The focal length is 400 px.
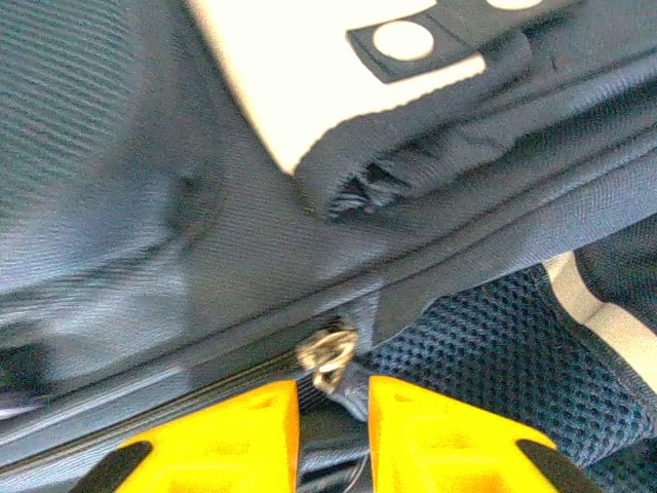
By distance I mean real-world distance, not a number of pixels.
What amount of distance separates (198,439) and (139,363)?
0.125 feet

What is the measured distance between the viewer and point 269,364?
10.5cm

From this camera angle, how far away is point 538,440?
0.209 ft

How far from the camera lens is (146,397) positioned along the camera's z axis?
0.337 feet

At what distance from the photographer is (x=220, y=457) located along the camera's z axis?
0.060 meters

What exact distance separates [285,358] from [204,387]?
22mm

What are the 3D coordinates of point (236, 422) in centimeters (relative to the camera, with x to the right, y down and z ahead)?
(-1.7, 3.1, 7.1)

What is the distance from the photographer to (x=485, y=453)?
0.060 meters

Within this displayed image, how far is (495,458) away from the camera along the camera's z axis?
0.193 ft

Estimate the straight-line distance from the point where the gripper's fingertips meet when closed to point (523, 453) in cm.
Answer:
4.4

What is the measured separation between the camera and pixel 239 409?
2.98 inches

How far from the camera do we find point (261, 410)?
0.076 m

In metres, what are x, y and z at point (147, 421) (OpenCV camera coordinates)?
(-0.048, 0.046, 0.104)

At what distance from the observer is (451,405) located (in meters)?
0.076

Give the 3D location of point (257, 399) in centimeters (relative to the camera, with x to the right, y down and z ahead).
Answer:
(-1.5, 3.1, 8.1)

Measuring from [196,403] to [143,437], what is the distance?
0.126 ft
